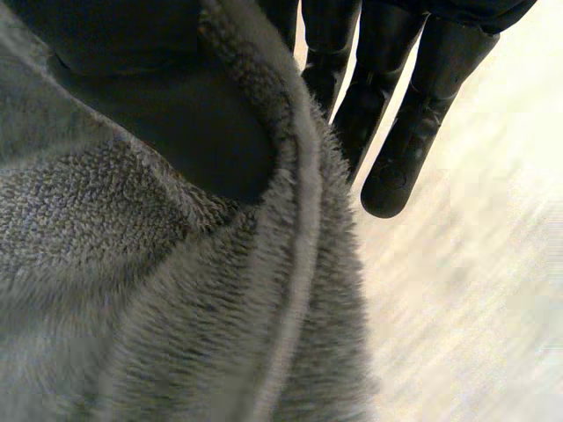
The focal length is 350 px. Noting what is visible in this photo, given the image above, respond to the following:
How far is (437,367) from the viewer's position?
0.508 m

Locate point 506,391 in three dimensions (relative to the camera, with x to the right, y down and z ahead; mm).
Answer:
(311, 251, 469)

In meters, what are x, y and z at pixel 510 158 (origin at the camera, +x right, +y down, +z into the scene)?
(0.358, -0.076, 0.530)

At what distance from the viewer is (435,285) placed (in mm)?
533

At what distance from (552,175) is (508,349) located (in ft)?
0.852

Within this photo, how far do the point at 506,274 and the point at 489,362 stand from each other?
0.127 m

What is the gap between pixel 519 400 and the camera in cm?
46.1

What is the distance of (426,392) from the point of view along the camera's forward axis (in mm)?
506

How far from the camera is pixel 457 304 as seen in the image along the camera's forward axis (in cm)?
51.5

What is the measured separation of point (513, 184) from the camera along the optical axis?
20.51 inches

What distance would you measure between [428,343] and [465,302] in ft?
0.269

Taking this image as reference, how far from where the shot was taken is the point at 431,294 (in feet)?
1.747

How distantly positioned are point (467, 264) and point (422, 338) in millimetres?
131

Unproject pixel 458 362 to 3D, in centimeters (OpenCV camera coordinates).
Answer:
(26.2, 22.4, 49.8)

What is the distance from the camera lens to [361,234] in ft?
1.962

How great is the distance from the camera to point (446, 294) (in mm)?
524

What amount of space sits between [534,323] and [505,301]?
0.138ft

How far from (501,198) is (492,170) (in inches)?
1.84
